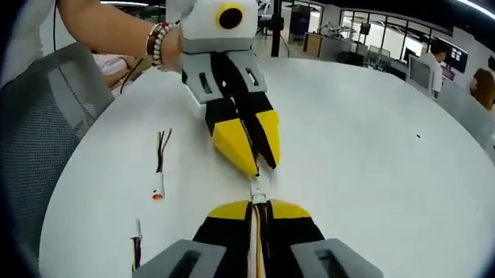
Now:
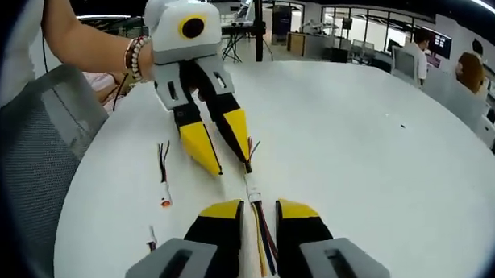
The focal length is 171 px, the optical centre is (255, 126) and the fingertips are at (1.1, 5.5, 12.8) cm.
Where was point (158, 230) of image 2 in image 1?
[145, 224]
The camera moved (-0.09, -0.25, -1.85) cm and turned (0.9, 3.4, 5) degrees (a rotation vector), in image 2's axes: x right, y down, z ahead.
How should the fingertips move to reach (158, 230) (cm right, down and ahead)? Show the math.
Match in image 1: (145, 224)
Lens distortion: too large to triangulate
Estimated depth: about 11.2 cm
Right of the camera: about -8.6 cm
Down from the camera: about 9.1 cm
Offset = (right, down, depth) - fingertips = (-8.6, 9.1, 11.2) - (1.1, 5.5, 12.8) = (-9.7, 3.6, -1.6) cm
Between the fingers? no
